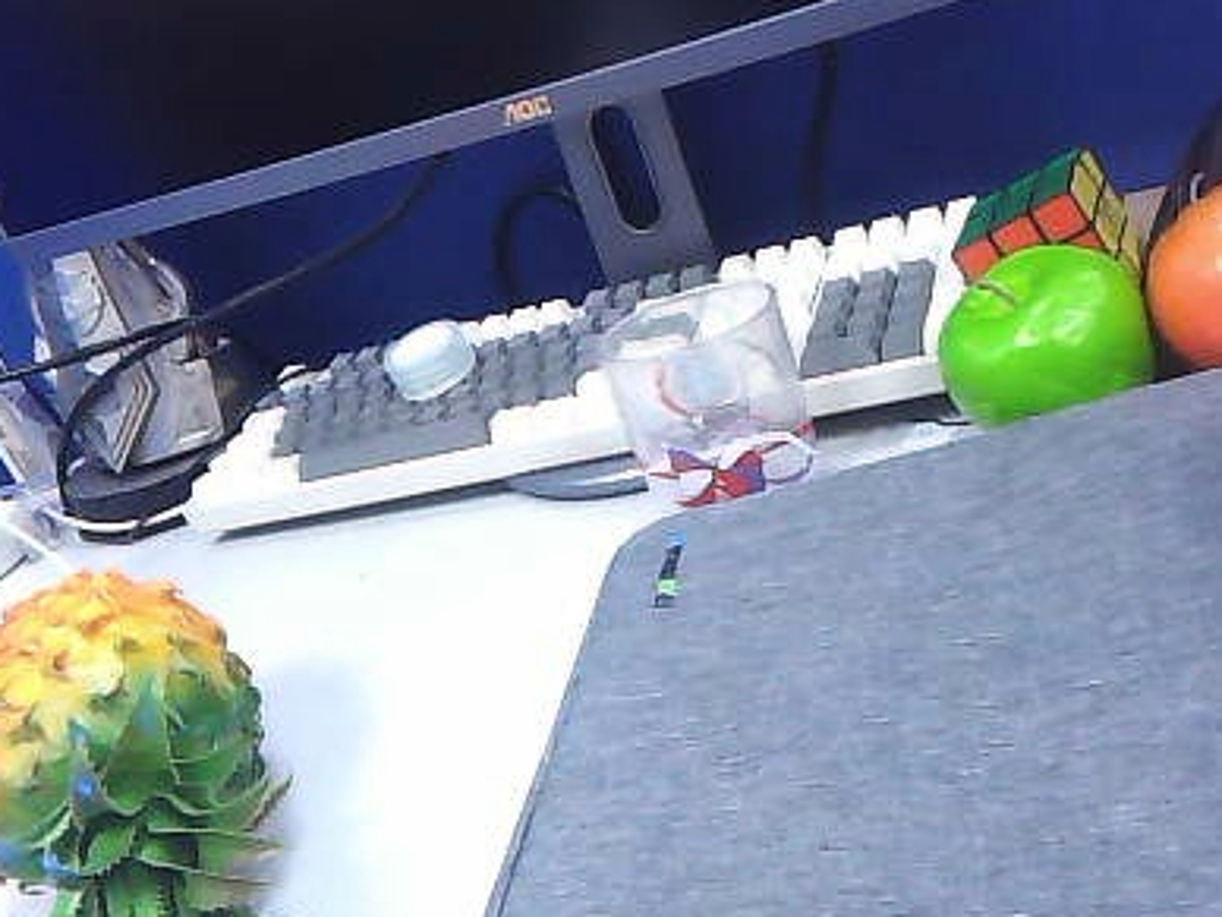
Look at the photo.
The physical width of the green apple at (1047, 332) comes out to 7.6 centimetres.
